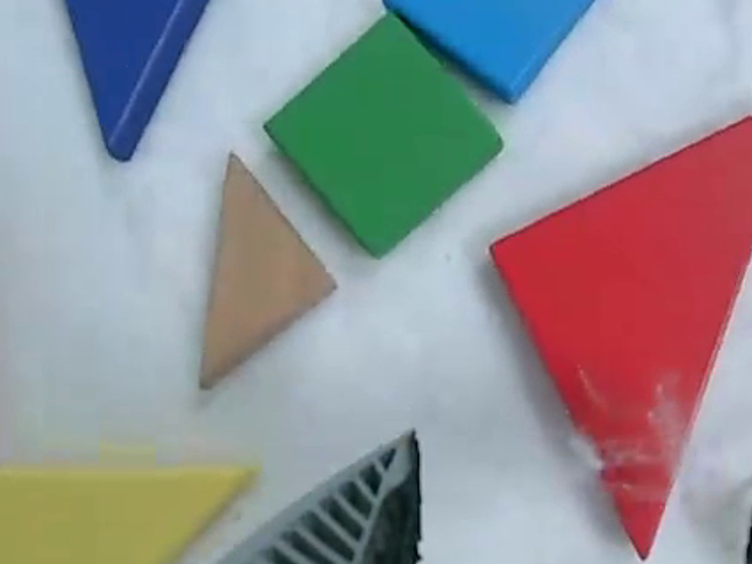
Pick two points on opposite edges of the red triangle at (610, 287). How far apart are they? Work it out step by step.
True size ≈ 4.8 cm
Edges: (491, 247), (725, 327)
Size in the image = √((725 - 491)² + (327 - 247)²) = 247 px
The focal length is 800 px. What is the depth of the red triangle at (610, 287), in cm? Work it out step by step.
Depth = focal length · true size / size in the image = 800 · 4.8 / 247 = 15.5 cm
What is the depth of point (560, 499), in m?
0.160
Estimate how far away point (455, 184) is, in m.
0.154
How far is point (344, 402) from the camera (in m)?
0.164
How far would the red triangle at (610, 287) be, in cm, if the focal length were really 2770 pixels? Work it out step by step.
Depth = focal length · true size / size in the image = 2770 · 4.8 / 247 = 53.8 cm
